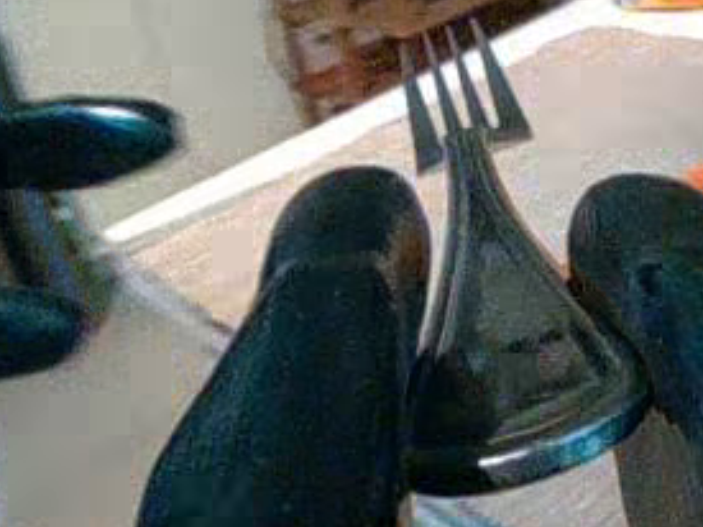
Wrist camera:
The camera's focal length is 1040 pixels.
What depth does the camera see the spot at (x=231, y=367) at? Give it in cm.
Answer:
About 7.2 centimetres.
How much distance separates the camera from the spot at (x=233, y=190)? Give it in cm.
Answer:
I'd say 55.8 centimetres.
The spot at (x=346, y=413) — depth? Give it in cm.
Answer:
6.5 centimetres.
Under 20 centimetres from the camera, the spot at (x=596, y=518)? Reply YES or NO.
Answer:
NO
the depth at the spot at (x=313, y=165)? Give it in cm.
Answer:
Depth: 56.1 centimetres.
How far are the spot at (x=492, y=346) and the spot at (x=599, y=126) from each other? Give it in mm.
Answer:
Looks like 427 millimetres.
